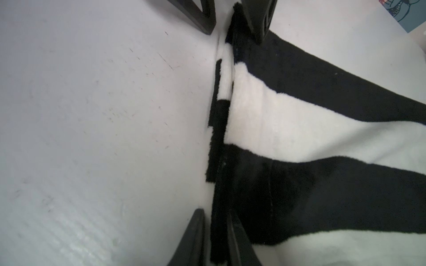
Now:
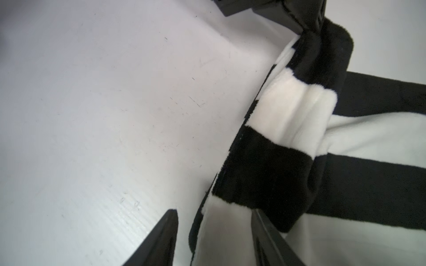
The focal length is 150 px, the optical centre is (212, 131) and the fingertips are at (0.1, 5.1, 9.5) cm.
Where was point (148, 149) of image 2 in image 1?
[84, 114]
